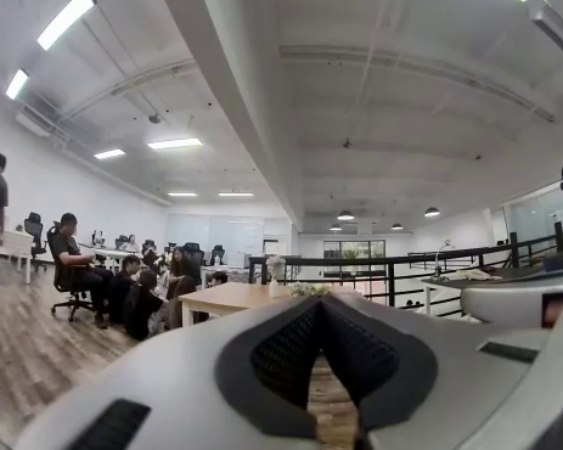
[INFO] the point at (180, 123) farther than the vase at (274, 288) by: 2.23 meters
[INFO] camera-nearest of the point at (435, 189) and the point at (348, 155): The point at (348, 155)
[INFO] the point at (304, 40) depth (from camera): 1.48 meters
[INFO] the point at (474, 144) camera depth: 2.68 meters
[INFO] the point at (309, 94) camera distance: 2.50 meters
